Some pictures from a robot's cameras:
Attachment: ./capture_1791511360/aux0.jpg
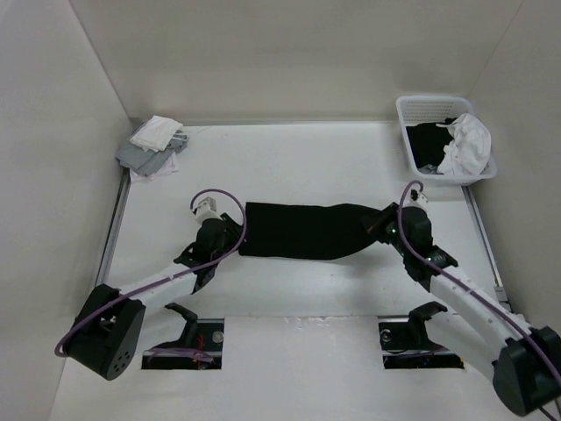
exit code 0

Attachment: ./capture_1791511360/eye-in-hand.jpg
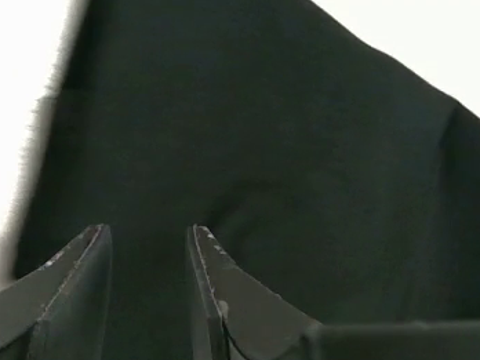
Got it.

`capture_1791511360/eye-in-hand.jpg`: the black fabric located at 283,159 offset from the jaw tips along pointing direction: 2 in
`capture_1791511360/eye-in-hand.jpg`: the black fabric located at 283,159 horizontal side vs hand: right
